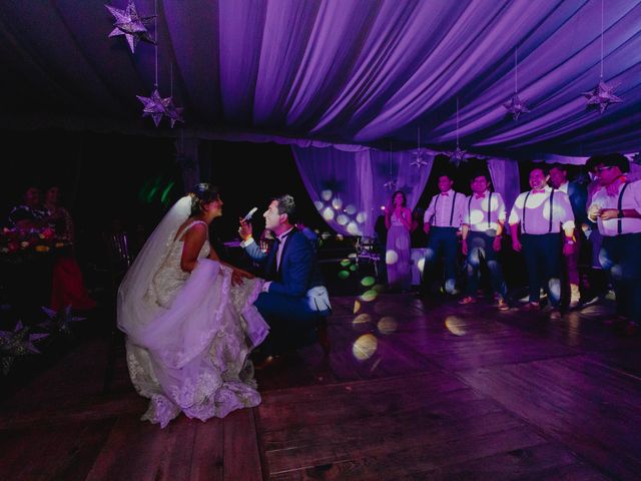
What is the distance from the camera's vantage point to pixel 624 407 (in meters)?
2.06

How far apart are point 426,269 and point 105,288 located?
517 cm

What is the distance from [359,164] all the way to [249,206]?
2.59 meters

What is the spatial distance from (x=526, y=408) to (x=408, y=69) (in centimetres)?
380

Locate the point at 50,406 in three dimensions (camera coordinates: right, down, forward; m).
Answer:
(-1.68, 1.03, 2.16)

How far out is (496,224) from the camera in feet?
16.1

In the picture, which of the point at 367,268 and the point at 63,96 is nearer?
the point at 63,96

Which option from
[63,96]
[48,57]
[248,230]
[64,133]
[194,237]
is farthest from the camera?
[64,133]

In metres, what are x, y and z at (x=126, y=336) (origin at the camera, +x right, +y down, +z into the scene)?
(-1.27, 0.62, 2.27)

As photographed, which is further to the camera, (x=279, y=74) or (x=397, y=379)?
(x=279, y=74)

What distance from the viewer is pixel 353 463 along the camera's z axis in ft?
5.19

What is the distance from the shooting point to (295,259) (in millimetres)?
2734

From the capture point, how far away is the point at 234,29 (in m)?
3.45

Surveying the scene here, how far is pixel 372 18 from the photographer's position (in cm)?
333

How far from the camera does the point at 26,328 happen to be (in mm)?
3205

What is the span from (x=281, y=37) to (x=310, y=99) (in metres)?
1.62

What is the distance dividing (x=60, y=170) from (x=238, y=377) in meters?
6.02

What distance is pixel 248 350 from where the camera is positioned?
2439 mm

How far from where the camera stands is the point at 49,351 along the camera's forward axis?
126 inches

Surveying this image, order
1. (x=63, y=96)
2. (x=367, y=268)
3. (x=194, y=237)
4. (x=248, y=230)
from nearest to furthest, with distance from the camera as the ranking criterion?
(x=194, y=237), (x=248, y=230), (x=63, y=96), (x=367, y=268)

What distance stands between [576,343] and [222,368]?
10.4 feet

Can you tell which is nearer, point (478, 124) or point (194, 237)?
point (194, 237)

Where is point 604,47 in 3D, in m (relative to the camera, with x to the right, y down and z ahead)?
(3.21, -2.18, 3.93)
